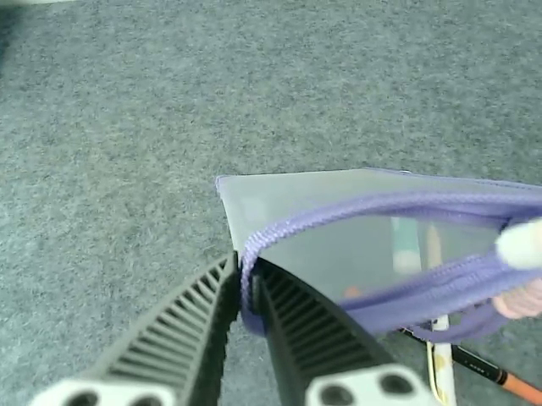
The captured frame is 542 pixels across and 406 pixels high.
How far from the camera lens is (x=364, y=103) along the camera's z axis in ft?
1.147

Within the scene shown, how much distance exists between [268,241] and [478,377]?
0.719 feet

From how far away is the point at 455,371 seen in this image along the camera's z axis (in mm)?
256

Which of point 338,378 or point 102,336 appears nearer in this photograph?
point 338,378

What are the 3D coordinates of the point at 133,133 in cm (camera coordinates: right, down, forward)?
(-12.0, -6.2, 33.8)

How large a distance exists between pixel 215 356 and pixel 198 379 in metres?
0.017

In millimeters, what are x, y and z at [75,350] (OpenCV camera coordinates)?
(-133, 101, 264)

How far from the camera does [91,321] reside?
27.2 cm

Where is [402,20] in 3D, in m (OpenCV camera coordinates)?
(0.136, -0.187, 0.393)

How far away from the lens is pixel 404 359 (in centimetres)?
25.9

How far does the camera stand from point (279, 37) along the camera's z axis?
1.262 feet

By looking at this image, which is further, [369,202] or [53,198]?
[53,198]

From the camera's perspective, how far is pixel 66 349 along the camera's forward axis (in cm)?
26.4

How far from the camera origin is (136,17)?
1.308 feet

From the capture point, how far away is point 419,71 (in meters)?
0.365

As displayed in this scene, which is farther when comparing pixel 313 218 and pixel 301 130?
pixel 301 130

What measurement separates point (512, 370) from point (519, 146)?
0.184 m

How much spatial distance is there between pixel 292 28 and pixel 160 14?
13.8 centimetres

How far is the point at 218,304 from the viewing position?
105mm

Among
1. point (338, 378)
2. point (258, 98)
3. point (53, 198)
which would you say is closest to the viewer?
point (338, 378)

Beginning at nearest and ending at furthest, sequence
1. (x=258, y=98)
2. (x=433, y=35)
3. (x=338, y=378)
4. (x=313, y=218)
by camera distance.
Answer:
(x=338, y=378)
(x=313, y=218)
(x=258, y=98)
(x=433, y=35)

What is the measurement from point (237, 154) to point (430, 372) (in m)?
0.215

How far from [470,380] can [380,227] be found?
4.52 inches
